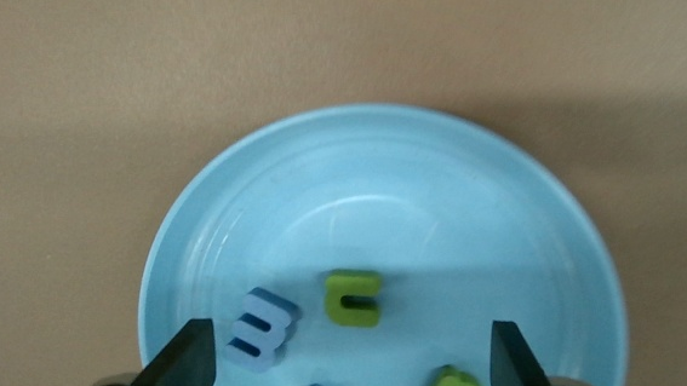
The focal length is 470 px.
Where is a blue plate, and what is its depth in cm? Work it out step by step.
Location: (390, 178)
Endpoints: (142, 280), (617, 280)
Apparent span = 617 - 142 = 475 px
True span ≈ 18.9 cm
Distance from the camera = focal length * true span / apparent span = 470 * 18.9 / 475 = 18.7 cm
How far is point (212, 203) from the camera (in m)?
0.199
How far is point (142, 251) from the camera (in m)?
0.222
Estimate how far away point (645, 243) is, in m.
0.203
